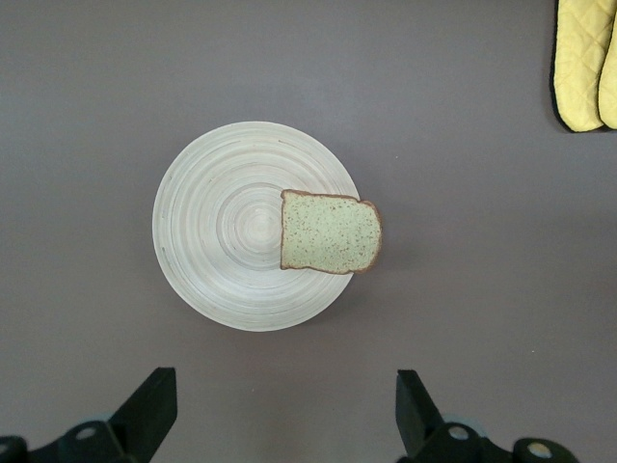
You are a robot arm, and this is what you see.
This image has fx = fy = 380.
is the robot's hand on the left or right of the plate @ (217, 204) in this shot?
=> Right
Going by the photo, to move the plate @ (217, 204) to where the bread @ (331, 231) is, would you go right or left?
=> Right
